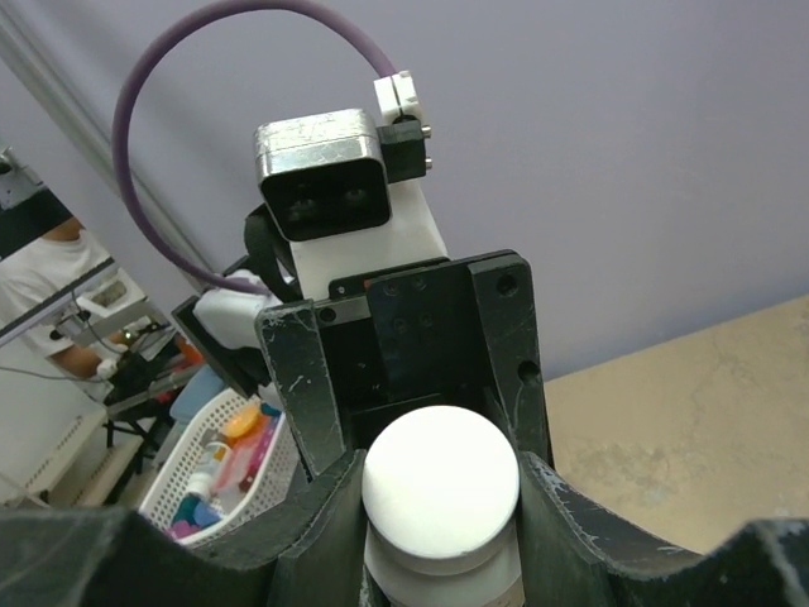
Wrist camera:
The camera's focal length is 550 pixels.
Distance between end-effector fingertips and the white cap @ (441, 481)? approx. 1.4 centimeters
